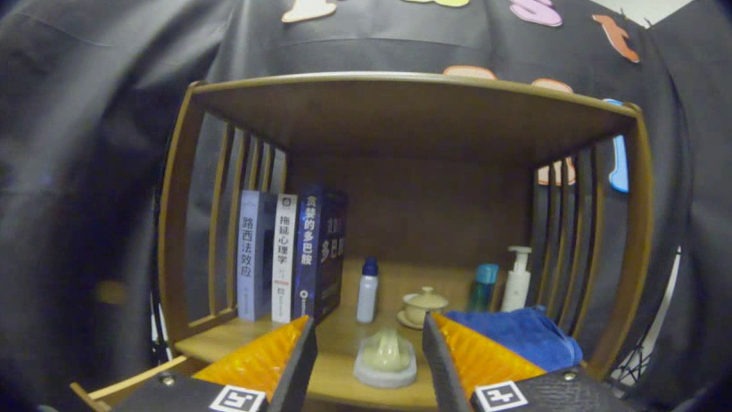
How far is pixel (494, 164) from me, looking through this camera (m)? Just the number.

0.558

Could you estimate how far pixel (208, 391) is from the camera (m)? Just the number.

0.061

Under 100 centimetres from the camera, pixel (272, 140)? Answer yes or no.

Yes.

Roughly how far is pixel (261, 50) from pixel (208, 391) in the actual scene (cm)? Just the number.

91.0

